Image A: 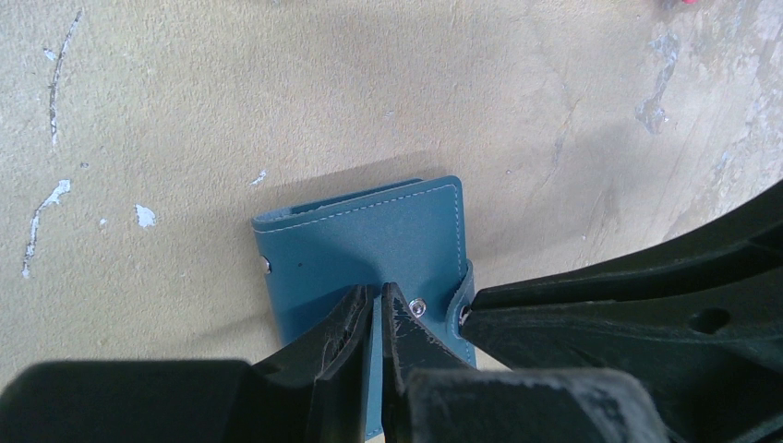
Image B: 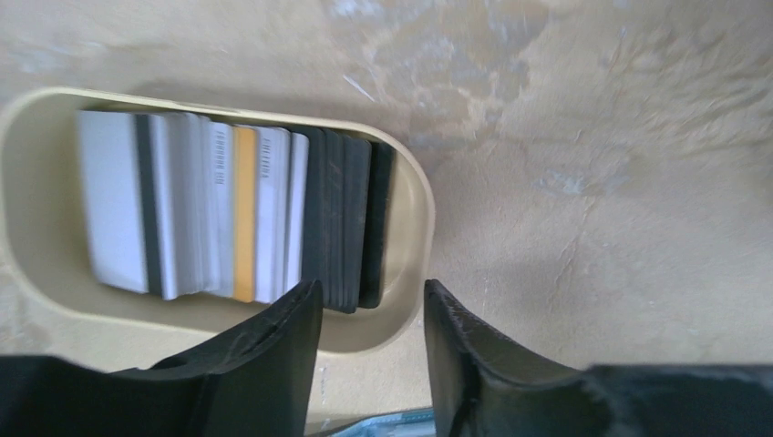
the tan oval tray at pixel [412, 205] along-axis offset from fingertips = 6 cm
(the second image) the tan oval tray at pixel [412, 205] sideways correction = right: 2 cm
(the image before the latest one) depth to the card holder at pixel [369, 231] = 15 cm
